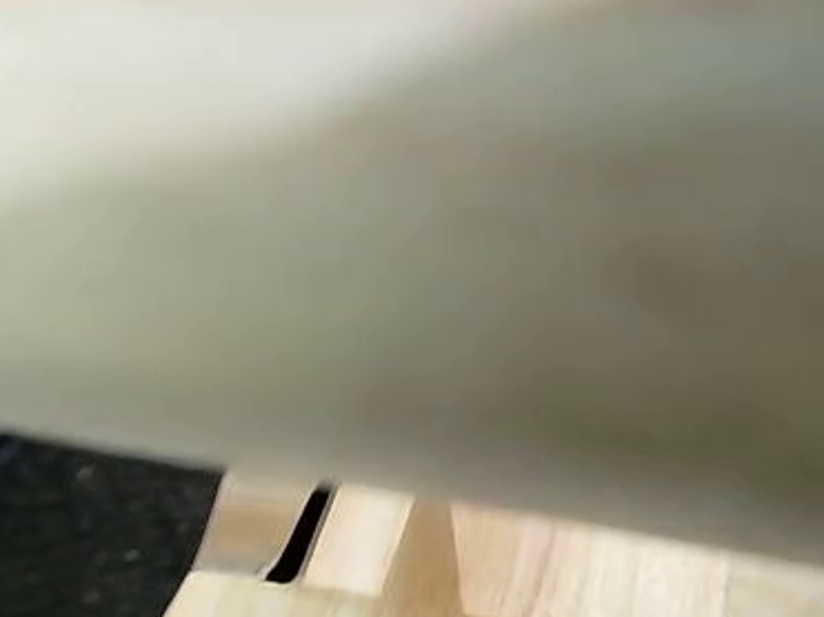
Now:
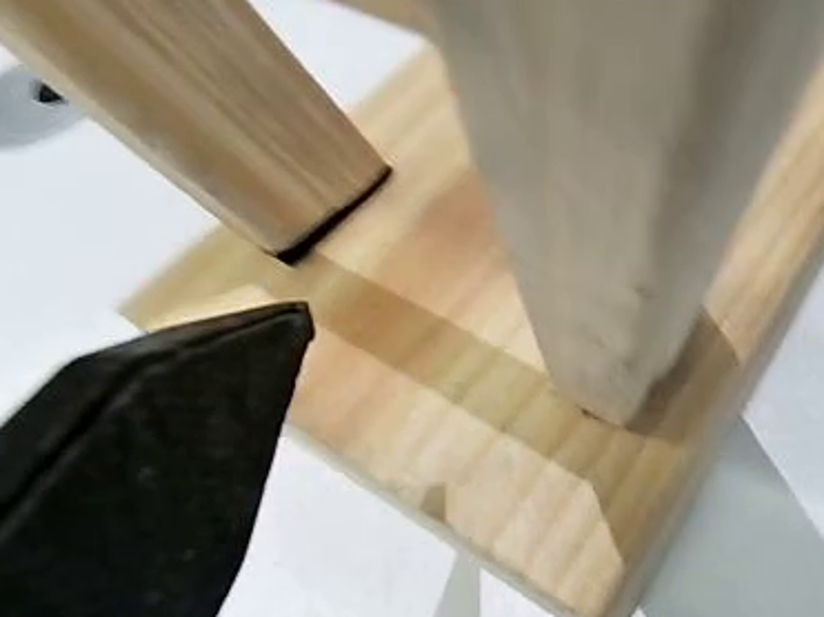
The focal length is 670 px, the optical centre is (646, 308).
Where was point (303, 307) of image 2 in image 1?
moved
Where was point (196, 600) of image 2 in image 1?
on the gripper
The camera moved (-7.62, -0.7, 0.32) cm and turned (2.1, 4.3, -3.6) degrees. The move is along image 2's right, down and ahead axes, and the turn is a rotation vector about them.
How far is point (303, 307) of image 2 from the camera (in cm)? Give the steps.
Same point in image 1: it moved, so can't triangulate
Estimated depth ≈ 9.7 cm
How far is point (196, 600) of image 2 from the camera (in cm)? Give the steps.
Same point in image 1: it moves with the camera, so can't triangulate
Estimated depth ≈ 7.3 cm
